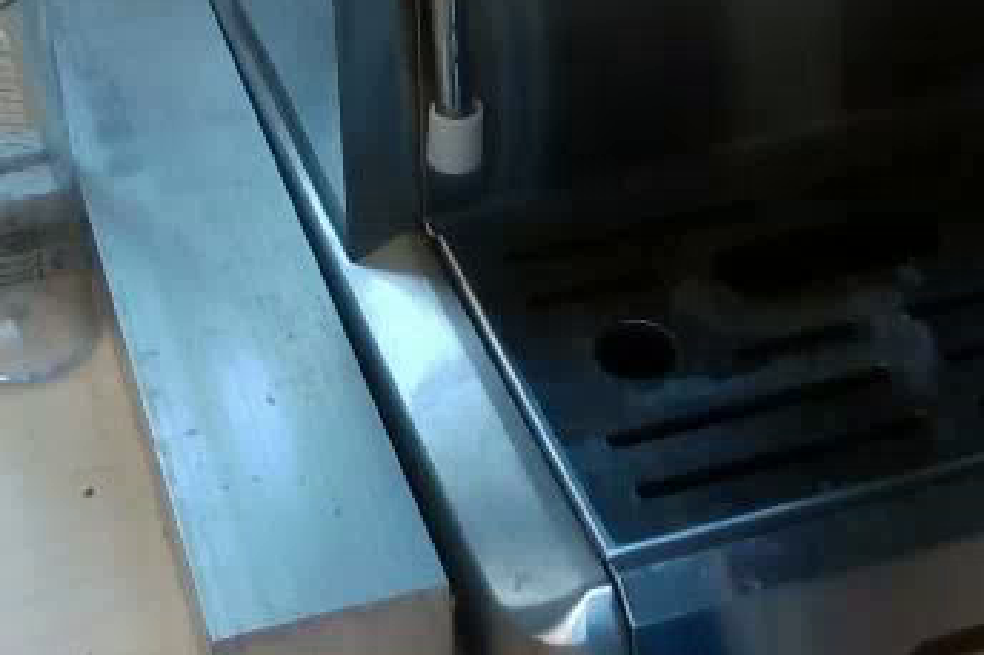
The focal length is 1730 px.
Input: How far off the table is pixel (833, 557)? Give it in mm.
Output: ~53 mm.
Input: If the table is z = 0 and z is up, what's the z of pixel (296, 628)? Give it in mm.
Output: ~48 mm.
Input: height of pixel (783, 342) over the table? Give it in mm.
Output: ~56 mm.
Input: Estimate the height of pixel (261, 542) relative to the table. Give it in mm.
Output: ~51 mm.
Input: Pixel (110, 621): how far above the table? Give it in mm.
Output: ~0 mm.
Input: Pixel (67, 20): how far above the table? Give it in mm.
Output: ~51 mm.
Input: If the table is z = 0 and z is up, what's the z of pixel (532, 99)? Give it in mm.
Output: ~85 mm.
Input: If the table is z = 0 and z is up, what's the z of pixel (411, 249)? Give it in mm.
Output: ~55 mm.
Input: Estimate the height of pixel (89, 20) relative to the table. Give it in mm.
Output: ~51 mm.
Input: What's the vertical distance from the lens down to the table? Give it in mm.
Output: ~326 mm.
